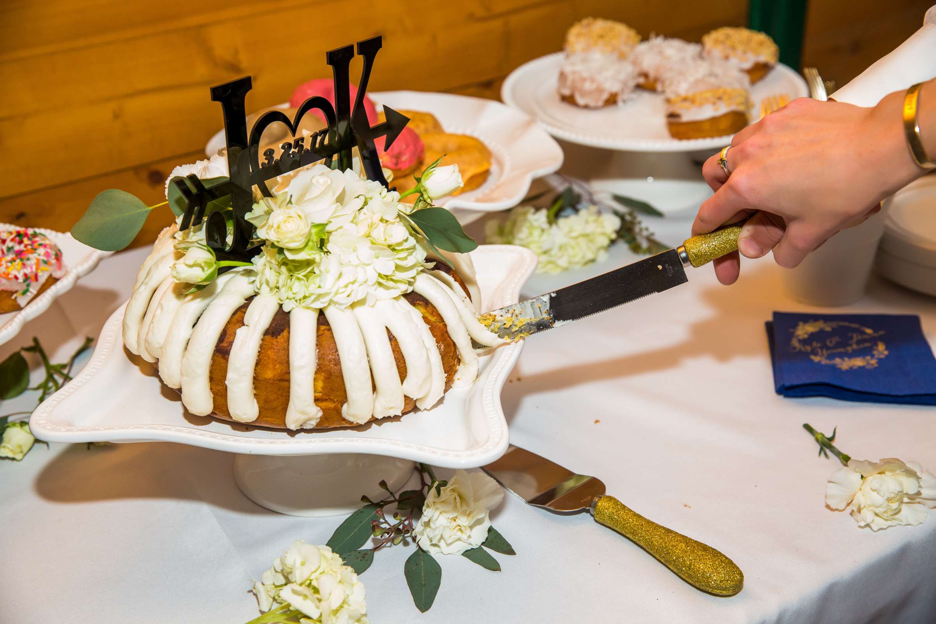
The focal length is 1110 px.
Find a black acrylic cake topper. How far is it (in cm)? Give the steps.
Position in the image: (292, 153)
Opposite edges: (180, 227), (382, 44)
Size in the image = √((382 − 180)² + (227 − 44)²) = 273 px
Physical size ≈ 17.2 cm
Distance = focal length × physical size ÷ size in the image = 1110 × 17.2 ÷ 273 = 69.9 cm
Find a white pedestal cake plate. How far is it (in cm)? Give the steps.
Position in the image: (300, 455)
Opposite edges: (38, 436), (498, 406)
Size in the image = √((498 − 38)² + (436 − 406)²) = 461 px
Physical size ≈ 30.4 cm
Distance = focal length × physical size ÷ size in the image = 1110 × 30.4 ÷ 461 = 73.2 cm
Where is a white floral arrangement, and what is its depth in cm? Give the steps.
Position in the image: (328, 238)
Opposite edges: (176, 260), (454, 224)
Size in the image = √((454 − 176)² + (260 − 224)²) = 280 px
Physical size ≈ 17.5 cm
Distance = focal length × physical size ÷ size in the image = 1110 × 17.5 ÷ 280 = 69.4 cm
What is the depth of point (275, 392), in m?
0.71
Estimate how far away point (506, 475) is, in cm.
79.5
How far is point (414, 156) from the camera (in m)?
1.01
